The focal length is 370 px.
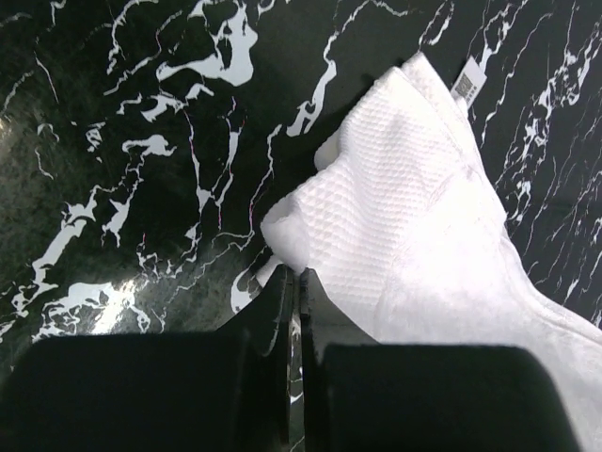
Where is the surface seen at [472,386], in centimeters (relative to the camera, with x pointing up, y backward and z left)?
(-1.4, -3.1, -1.5)

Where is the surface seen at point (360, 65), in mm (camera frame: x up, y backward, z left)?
(102, -226, -36)

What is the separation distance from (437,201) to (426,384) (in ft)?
0.757

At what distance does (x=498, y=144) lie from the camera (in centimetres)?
31.4

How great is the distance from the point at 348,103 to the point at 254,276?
12.1cm

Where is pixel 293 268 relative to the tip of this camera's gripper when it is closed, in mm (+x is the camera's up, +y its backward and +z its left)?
(2, -9, 2)

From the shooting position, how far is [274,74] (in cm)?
19.9

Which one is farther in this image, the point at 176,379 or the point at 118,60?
the point at 118,60

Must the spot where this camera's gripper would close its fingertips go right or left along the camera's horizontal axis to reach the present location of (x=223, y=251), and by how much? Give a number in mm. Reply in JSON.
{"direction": "left", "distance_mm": 42}

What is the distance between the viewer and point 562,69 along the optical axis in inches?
13.48

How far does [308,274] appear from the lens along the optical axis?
15.3cm

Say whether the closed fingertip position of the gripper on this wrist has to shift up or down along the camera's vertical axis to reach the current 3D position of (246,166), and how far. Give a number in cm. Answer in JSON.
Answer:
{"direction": "up", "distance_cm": 5.4}

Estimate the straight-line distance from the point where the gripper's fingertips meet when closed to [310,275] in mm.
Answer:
7

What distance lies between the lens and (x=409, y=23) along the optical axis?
0.240 metres

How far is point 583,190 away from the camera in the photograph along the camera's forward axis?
16.29 inches

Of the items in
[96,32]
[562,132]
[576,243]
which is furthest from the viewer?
[576,243]

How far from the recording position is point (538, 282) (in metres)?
0.402

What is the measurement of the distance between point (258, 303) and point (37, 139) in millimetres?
126

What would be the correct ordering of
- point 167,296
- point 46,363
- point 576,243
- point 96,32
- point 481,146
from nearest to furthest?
point 46,363, point 96,32, point 167,296, point 481,146, point 576,243

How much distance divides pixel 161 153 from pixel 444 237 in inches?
7.54

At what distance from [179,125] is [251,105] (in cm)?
4.0

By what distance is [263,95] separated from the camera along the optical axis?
19.9cm

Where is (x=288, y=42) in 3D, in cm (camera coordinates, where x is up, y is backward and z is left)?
(10.2, -20.0, 0.8)

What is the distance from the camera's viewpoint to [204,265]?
0.661ft

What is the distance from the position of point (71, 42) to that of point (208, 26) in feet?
0.199

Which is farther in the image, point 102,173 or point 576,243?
point 576,243

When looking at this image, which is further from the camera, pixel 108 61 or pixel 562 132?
pixel 562 132
